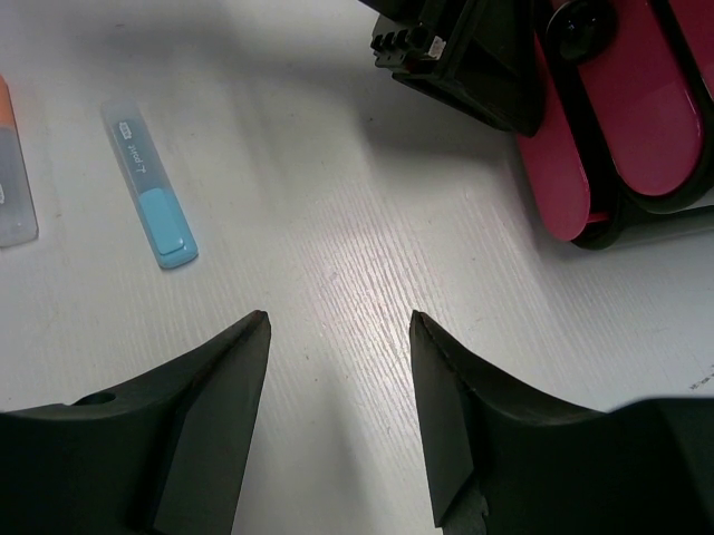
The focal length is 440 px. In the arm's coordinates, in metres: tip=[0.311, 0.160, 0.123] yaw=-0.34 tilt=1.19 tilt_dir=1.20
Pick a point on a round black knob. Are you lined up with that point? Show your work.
Round black knob: pixel (584, 27)
Where the gripper would land, going straight down: (328, 357)
Offset right in the image ≈ 0.114 m
Offset up in the image ≈ 0.146 m
Image right, in the arm's axes = (cos(yaw), sin(yaw)) = (cos(-0.34), sin(-0.34)) = (0.943, -0.333)
Image up, in the arm's axes = (-sin(yaw), cos(yaw)) = (0.333, 0.943)
Move = offset right × image right + offset up × image up = 0.114 × (0.943, -0.333) + 0.146 × (0.333, 0.943) = (0.156, 0.100) m
New position = tip + move = (0.311, 0.160) + (0.156, 0.100) = (0.467, 0.260) m
Length of the move = √(0.156² + 0.100²) = 0.185 m
Lined up (within 0.02 m)? 0.185 ≥ 0.02, so no
